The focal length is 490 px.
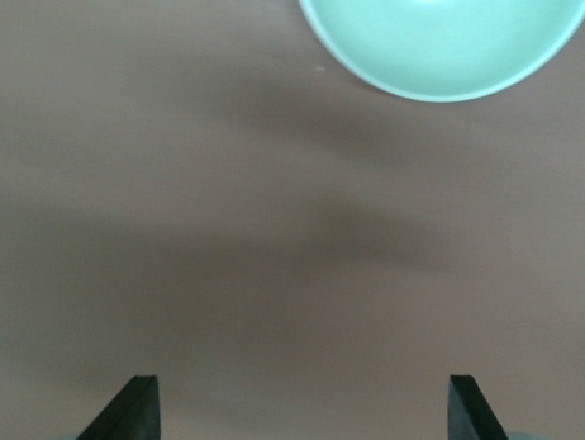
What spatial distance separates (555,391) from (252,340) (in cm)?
21.5

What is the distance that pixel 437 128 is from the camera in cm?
27.8

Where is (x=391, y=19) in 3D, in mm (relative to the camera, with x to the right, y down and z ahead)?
(51, -102, 242)

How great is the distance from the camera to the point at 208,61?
27.6cm

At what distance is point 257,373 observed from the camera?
0.348 m

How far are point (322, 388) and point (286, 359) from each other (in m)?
0.034

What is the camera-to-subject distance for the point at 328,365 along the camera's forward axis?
0.341 metres

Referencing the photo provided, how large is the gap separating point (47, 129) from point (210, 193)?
101 millimetres

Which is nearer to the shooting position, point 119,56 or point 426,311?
point 119,56

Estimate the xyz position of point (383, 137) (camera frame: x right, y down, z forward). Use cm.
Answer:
(5.3, -4.8, 28.2)

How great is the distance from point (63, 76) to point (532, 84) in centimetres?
26.6

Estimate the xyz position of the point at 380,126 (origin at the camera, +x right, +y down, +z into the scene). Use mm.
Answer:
(51, -54, 280)

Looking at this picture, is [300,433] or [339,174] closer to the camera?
[339,174]

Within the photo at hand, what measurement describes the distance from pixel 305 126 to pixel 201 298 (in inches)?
5.24

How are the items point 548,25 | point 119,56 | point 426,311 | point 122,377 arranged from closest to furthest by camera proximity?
point 548,25 < point 119,56 < point 426,311 < point 122,377

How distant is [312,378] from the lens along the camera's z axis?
1.134 ft

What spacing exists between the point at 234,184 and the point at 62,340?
0.167 metres

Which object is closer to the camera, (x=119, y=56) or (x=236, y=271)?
(x=119, y=56)

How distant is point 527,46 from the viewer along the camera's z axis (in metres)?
0.215

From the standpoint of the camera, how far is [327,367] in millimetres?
341

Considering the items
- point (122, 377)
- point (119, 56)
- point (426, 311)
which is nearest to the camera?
point (119, 56)

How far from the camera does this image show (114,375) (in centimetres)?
35.8

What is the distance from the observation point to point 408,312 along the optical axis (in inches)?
12.65
